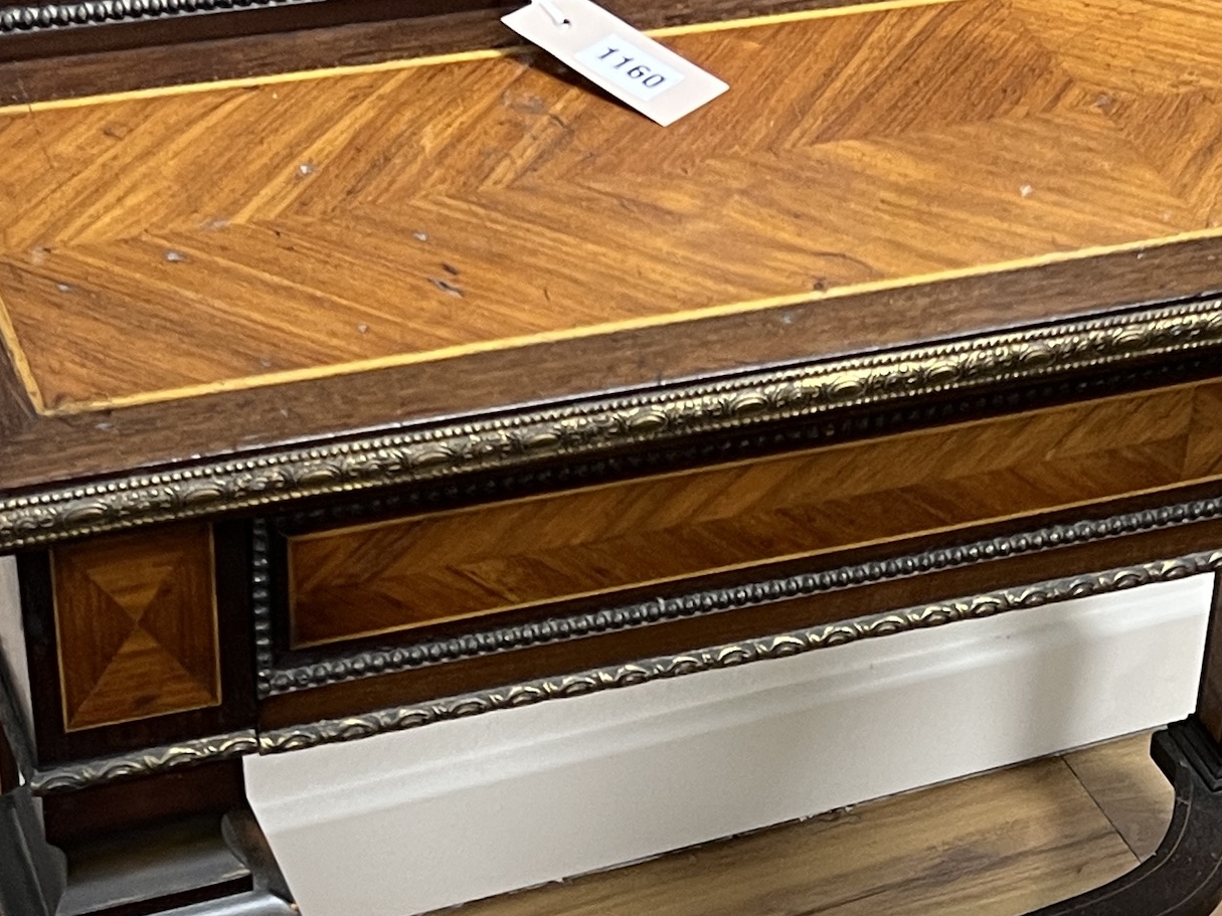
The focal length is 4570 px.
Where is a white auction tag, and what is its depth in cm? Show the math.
Location: (616, 55)
Edge pixels: (519, 9), (709, 103)
Size in pixels = sqrt((709 - 519)^2 + (103 - 9)^2) = 212 px
Real size ≈ 7.5 cm
Depth = focal length * real size / size in pixels = 4570 * 7.5 / 212 = 161.7 cm
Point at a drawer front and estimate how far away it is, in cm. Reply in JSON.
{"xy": [1092, 447], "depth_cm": 159.2}
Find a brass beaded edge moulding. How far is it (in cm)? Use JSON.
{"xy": [1046, 343], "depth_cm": 152.0}
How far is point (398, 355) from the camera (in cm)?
148.3
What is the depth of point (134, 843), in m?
1.522
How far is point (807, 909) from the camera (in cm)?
239.5
